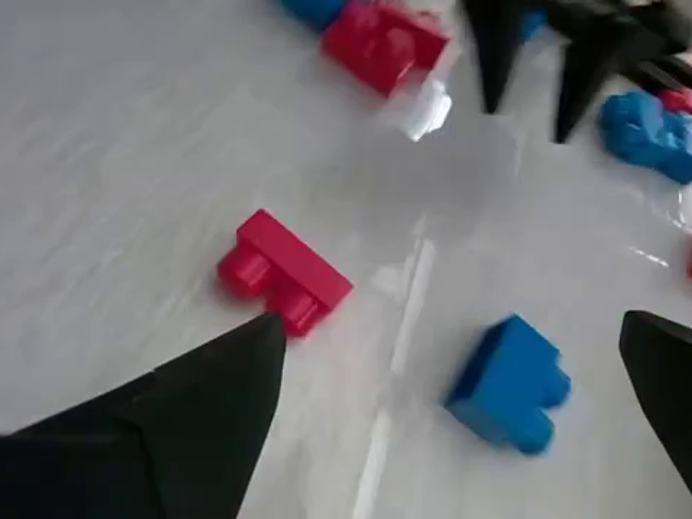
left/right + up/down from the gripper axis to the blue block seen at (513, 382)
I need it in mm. Right by 49 mm and down by 103 mm.
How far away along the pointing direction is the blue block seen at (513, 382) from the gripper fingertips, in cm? Approx. 13.0 cm.
